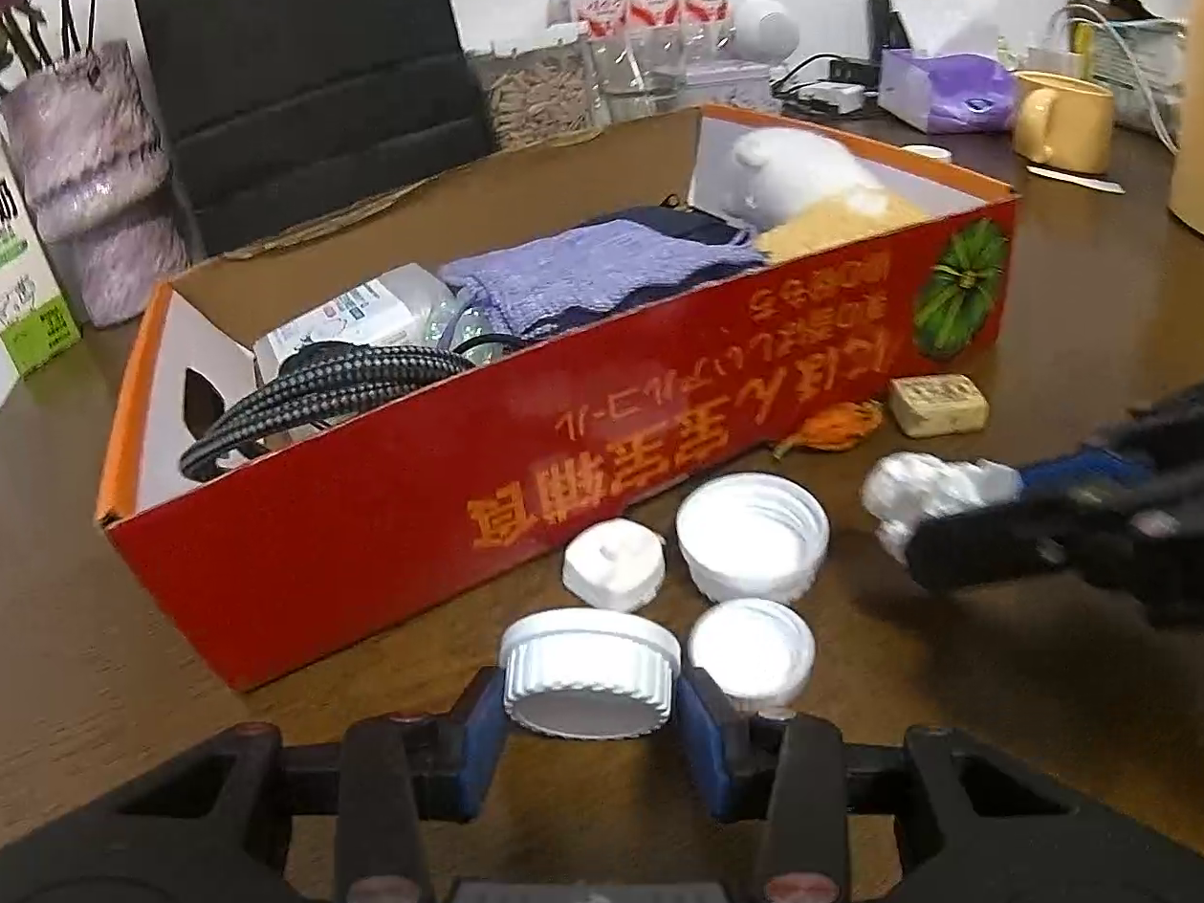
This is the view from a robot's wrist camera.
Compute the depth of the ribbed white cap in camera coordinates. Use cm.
around 13.6 cm
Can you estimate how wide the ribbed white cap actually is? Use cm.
around 3.5 cm
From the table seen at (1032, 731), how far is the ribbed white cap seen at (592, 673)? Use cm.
around 11.1 cm
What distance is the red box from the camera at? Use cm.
around 20.2 cm
